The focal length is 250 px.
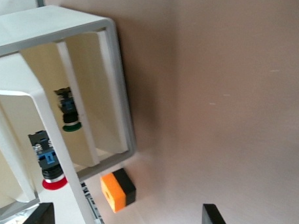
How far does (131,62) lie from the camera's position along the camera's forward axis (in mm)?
410

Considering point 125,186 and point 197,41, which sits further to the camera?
point 125,186

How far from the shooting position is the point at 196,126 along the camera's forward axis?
0.32m

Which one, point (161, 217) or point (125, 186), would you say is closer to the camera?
point (161, 217)

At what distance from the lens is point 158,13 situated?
305 mm

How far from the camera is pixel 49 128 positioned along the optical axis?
0.27 m

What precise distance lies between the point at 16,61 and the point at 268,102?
294 millimetres

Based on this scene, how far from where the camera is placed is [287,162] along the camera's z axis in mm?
216

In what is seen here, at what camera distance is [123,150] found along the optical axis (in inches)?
20.79

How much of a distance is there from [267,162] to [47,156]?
0.27 metres

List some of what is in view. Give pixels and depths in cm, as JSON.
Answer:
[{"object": "green-capped button", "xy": [68, 117], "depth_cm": 46.3}]

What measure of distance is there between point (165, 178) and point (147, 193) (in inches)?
5.51

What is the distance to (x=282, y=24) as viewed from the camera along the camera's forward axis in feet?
0.60

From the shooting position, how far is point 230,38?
0.744 ft

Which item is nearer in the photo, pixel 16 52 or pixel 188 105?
pixel 188 105

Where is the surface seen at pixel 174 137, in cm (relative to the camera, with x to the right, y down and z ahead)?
(3.6, 3.8, 37.3)

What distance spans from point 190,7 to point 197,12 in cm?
1.2

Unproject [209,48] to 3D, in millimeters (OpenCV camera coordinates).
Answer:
(59, -62, 252)
